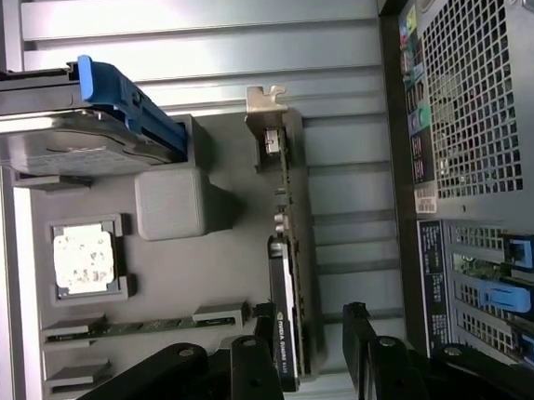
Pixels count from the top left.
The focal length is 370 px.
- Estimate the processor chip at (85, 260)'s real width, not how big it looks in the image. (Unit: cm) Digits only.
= 4.6
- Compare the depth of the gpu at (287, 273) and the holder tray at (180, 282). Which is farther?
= holder tray
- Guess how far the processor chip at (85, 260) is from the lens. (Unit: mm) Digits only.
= 269
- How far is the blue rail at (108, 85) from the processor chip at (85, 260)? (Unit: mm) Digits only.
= 178
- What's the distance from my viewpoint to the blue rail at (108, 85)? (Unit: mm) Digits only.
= 137
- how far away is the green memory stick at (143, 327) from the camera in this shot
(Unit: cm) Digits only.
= 27.1
